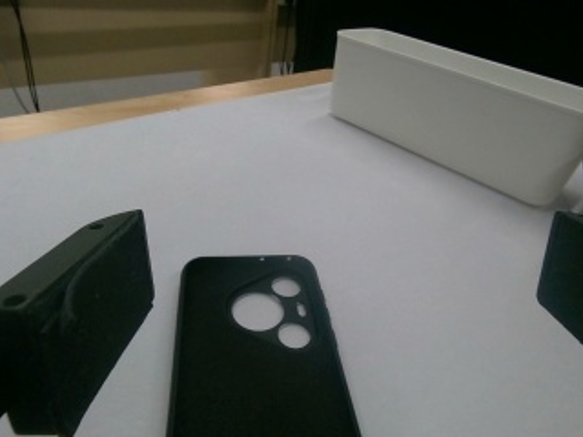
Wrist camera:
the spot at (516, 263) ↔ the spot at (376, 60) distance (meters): 0.24
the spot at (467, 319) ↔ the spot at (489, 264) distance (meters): 0.07
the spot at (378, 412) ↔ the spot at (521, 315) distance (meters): 0.13
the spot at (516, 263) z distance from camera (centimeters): 29
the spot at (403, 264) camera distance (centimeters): 27
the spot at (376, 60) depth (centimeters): 41
